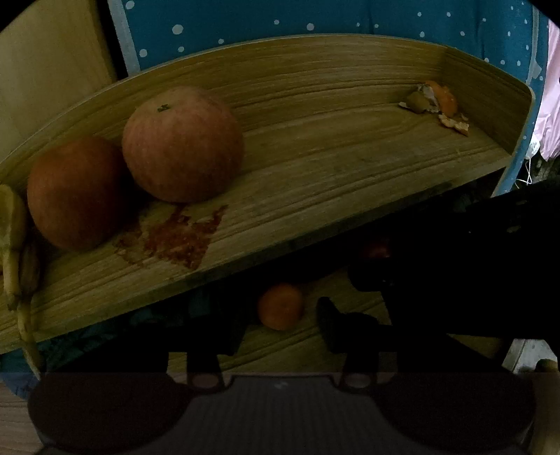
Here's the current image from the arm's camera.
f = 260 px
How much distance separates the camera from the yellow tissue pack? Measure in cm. Not found.
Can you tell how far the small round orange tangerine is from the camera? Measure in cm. Around 14.8 cm.
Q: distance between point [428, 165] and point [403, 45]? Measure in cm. Around 12.2 cm.
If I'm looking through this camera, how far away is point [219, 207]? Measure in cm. Around 13.7 cm.
